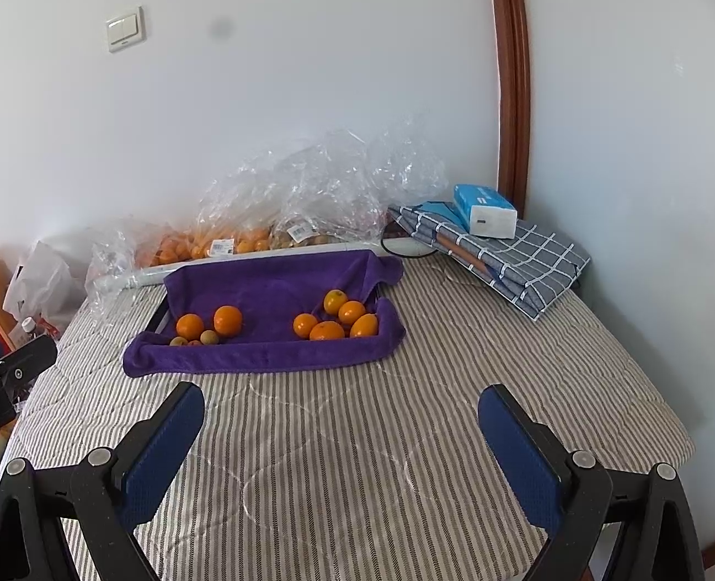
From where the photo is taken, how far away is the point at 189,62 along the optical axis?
49.8 cm

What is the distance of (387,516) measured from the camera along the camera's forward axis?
245 millimetres

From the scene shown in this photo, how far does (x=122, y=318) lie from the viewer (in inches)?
19.41

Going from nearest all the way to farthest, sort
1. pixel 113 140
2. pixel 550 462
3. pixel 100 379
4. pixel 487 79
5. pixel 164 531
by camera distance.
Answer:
pixel 550 462, pixel 164 531, pixel 100 379, pixel 113 140, pixel 487 79

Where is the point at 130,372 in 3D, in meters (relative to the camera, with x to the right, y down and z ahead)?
(-0.306, 0.112, 0.377)

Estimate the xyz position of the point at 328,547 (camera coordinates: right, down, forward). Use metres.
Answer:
(-0.021, 0.213, 0.223)

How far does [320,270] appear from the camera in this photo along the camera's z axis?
0.544 m

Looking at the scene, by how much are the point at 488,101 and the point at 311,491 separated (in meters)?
0.788

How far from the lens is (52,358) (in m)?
0.135

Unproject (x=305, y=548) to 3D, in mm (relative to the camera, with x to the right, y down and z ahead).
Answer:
(-40, 215, 221)

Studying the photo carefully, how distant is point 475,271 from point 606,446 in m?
0.315

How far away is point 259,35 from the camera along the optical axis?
1.638 ft

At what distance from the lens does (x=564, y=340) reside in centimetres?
40.0

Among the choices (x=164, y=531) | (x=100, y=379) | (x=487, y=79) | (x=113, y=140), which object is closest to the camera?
(x=164, y=531)

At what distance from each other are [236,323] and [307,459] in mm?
210

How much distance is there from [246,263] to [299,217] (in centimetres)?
13.7

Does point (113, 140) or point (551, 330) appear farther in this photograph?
point (113, 140)

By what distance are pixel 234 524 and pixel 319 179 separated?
0.570 m

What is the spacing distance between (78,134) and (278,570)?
0.861m

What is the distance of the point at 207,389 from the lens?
0.369 m

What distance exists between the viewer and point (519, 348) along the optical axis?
396 millimetres

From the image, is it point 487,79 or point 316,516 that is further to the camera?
point 487,79

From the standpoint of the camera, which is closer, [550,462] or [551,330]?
[550,462]
